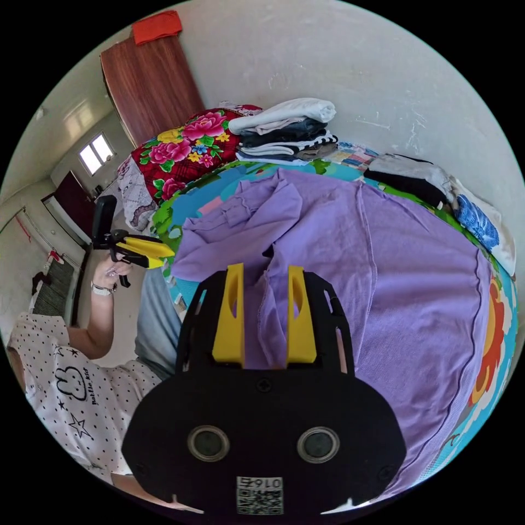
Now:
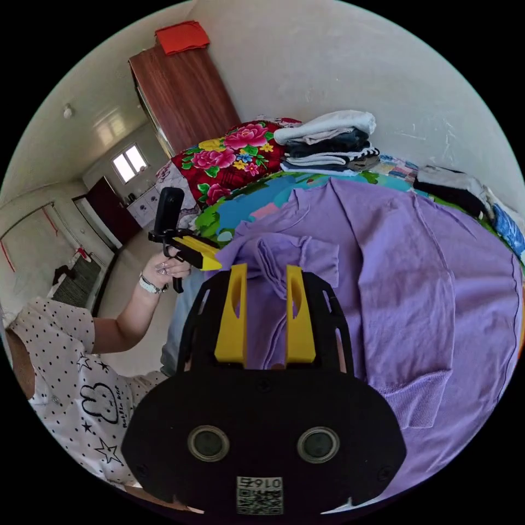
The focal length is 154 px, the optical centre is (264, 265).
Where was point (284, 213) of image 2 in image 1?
[228, 206]
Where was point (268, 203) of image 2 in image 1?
[215, 197]
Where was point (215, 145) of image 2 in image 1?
[173, 137]
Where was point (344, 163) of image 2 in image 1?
[292, 153]
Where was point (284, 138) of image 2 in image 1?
[238, 128]
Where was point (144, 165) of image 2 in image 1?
[110, 154]
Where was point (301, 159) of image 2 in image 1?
[253, 149]
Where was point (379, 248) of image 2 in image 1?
[299, 241]
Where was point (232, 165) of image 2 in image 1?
[187, 158]
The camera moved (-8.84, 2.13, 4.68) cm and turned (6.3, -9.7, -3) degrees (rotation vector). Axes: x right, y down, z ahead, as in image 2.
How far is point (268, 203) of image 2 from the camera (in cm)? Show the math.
In image 1: (215, 197)
Lens distortion: too large to triangulate
Depth ~ 52.6 cm
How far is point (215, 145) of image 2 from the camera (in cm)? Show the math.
In image 1: (173, 137)
Lens distortion: too large to triangulate
Depth ~ 77.7 cm
